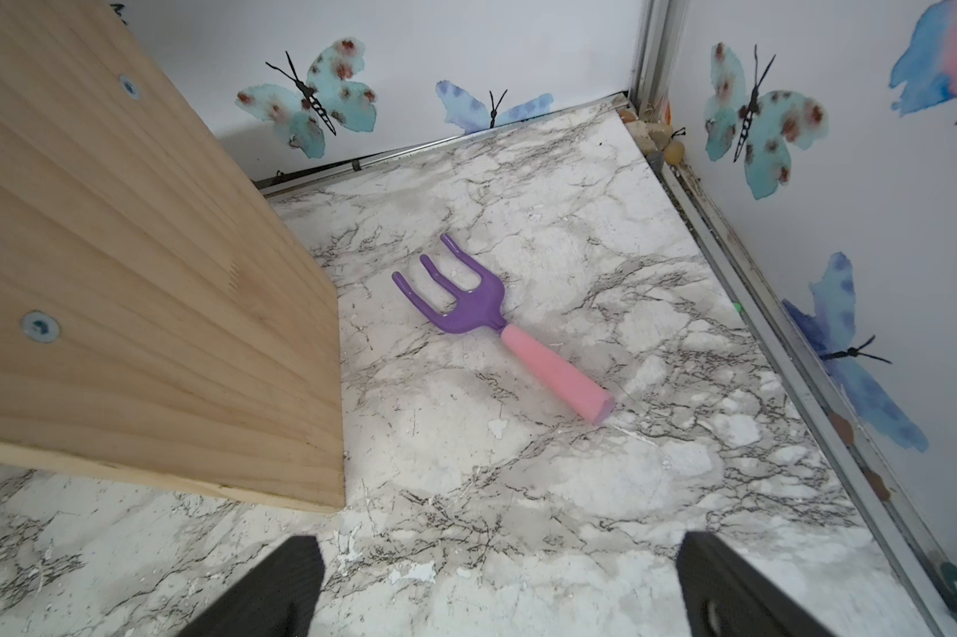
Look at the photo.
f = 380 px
how far do I still have to push forward to be even with the purple fork at pixel column 476, row 310
In cm, please.
Answer:
Something like 25.5 cm.
how far sideways is the pink handle at pixel column 594, row 403 from the tool tip
In cm, please.
Answer:
7.5 cm right or so.
Advance the TCP 30 cm along its approach direction: would it remain short of the pink handle at pixel column 594, row 403? True or false?
Answer:
false
Do I correct left or right to get aligned with the purple fork at pixel column 476, row 310?
Answer:
I'd say left.
